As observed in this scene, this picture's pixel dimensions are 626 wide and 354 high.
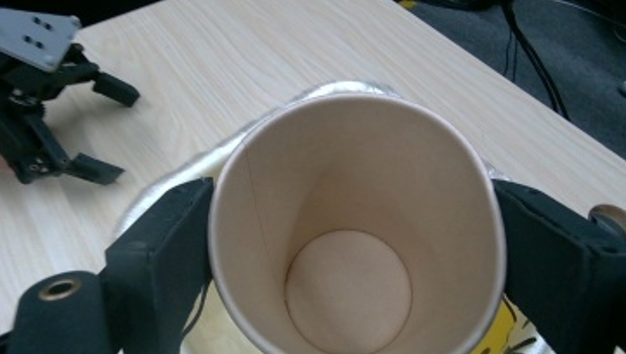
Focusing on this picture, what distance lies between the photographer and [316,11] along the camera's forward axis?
19.65 inches

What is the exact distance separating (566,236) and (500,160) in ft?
1.12

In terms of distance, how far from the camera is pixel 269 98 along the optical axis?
0.41 meters

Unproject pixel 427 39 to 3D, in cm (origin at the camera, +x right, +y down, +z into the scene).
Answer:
(14.6, -17.6, 47.8)

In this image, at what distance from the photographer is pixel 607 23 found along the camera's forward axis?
1549mm

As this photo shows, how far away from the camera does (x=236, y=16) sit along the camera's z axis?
485mm

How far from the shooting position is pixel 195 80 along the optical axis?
41.8 centimetres

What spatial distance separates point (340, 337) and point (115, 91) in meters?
0.35

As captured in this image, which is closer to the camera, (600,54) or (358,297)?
(358,297)

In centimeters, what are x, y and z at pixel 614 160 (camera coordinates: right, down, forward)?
(31.1, -1.7, 38.4)

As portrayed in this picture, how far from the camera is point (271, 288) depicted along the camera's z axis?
12.6 cm

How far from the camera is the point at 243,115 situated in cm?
39.4

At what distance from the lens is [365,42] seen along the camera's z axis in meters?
0.47

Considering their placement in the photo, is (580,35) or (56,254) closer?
(56,254)

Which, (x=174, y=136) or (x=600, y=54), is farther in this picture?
(x=600, y=54)

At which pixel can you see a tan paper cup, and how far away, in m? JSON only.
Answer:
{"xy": [356, 235], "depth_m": 0.162}

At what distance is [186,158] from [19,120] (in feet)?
0.43
